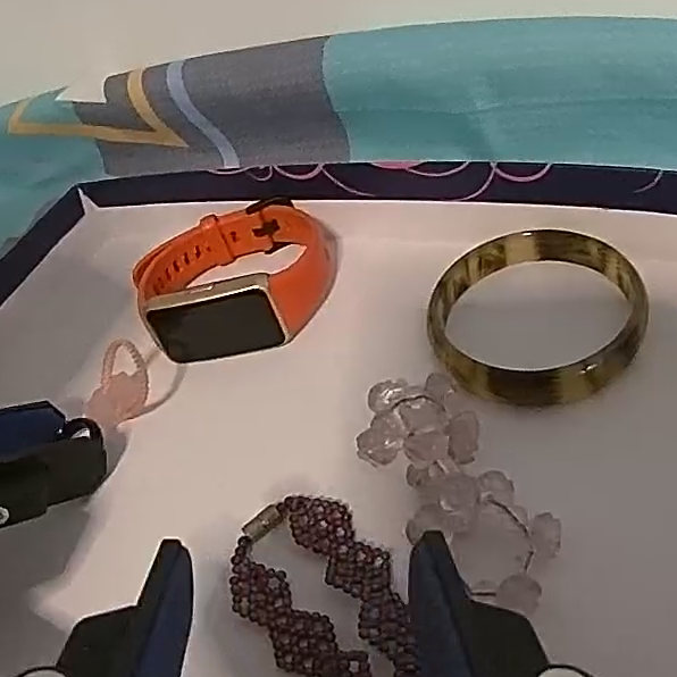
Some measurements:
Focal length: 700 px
Determine whether the orange watch is narrower than 10 centimeters.
Answer:
Yes.
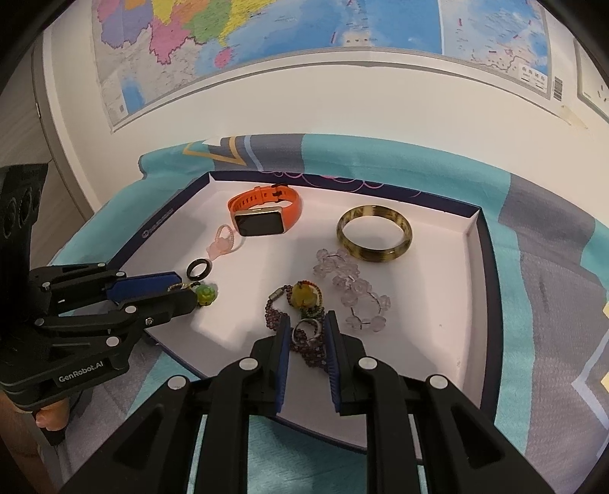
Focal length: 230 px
Determine whether the orange-strapped watch is narrower than 10 centimeters.
Answer:
Yes.
